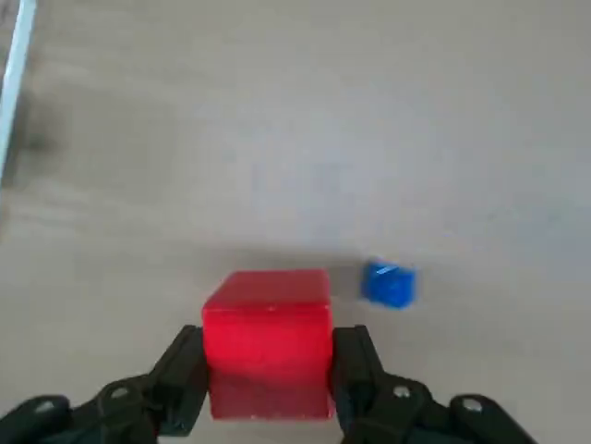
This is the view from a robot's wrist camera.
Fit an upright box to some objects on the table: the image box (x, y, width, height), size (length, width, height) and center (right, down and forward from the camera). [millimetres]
- blue cube: [361, 262, 55, 47]; [35, 31, 47]; [76, 50, 297] mm

